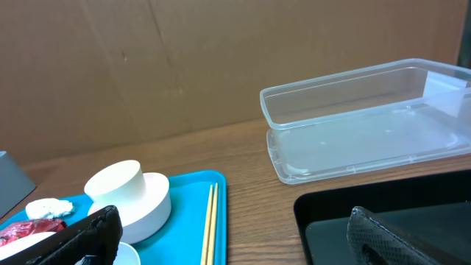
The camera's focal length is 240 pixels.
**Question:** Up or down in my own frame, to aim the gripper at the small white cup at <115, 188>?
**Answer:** Down

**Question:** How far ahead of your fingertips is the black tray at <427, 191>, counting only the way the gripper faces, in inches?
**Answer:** 6.2 inches

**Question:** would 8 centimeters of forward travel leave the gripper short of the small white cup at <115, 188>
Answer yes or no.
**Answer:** Yes

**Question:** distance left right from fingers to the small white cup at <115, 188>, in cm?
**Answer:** 15.5 centimeters to the left

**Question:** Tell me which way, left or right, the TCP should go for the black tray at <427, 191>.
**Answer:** Right

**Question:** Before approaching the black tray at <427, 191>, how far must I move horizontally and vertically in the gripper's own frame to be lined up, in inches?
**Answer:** 9.1 inches to the right, then 4.4 inches down

